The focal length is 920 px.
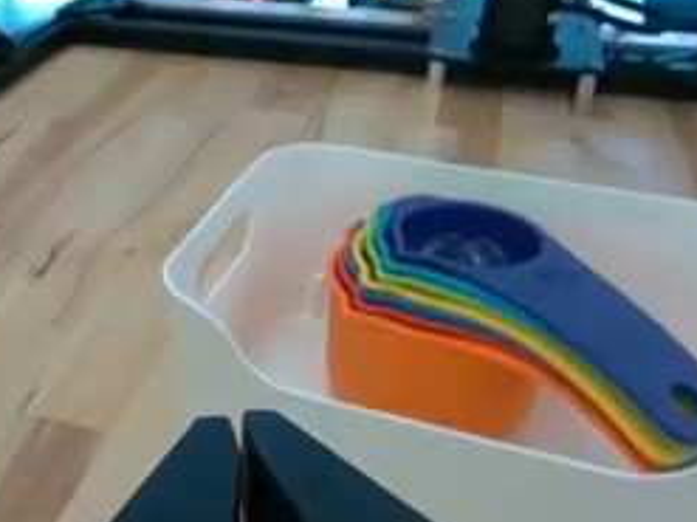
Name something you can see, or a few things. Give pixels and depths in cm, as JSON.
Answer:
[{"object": "measuring cups", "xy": [478, 328], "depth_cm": 30.1}]

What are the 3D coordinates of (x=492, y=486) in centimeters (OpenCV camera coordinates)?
(3.9, 6.5, 27.3)

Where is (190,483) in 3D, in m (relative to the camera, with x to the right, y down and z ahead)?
(-0.015, 0.021, 0.083)

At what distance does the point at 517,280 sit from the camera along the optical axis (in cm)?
31.5

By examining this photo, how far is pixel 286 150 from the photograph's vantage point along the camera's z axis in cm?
36.7

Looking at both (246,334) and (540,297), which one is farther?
(246,334)

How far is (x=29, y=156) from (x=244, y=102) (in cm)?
18.1

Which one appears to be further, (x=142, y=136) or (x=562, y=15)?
(x=562, y=15)

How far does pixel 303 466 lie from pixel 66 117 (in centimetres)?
60.7

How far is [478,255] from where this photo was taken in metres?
0.350

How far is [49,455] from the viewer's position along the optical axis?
12.94 inches

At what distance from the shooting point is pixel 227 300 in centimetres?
37.2

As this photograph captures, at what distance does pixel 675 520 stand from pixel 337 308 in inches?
4.93

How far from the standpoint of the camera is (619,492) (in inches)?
10.18

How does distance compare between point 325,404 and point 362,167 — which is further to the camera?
point 362,167

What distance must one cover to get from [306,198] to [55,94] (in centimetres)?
38.2

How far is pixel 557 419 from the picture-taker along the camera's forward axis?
35.3 centimetres

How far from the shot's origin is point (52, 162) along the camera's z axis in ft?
1.874
